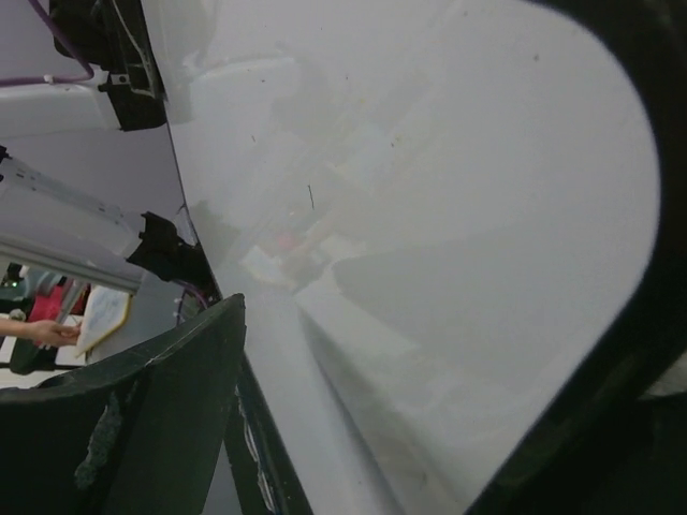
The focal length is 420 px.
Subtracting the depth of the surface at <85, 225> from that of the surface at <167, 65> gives -30.2 centimeters.
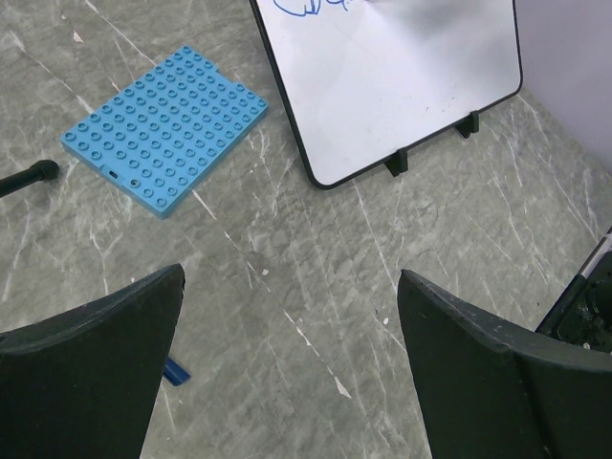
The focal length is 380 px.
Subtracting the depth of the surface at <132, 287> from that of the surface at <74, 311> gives -2.2 centimeters.
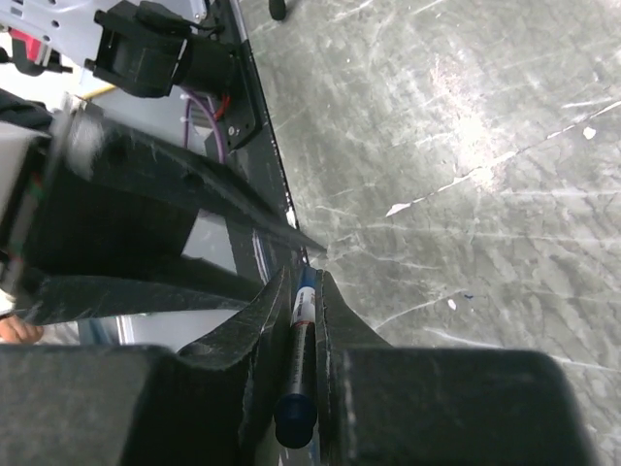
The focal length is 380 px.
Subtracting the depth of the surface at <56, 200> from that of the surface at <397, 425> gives -10.9 centimeters.
